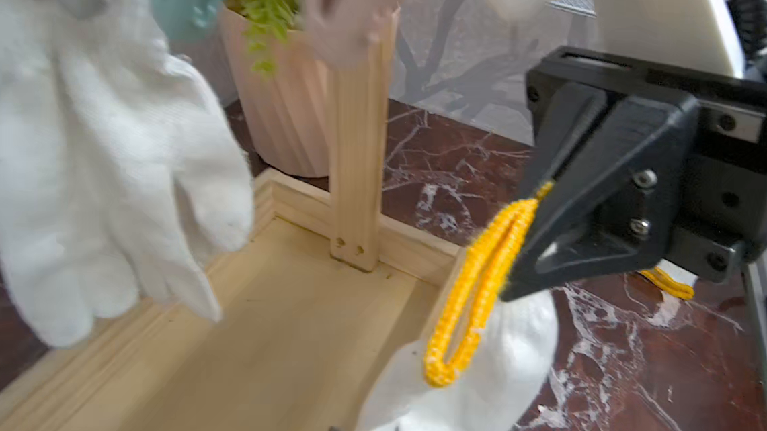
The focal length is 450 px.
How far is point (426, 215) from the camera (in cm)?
53.6
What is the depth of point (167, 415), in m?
0.33
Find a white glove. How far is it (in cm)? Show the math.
Pixel: (163, 162)
Edges: (89, 185), (225, 118)
Size in the image = √((225 - 89)² + (185 - 118)²) = 152 px
True size ≈ 7.0 cm
Depth = focal length · true size / size in the image = 450 · 7.0 / 152 = 20.7 cm
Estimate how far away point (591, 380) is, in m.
0.40
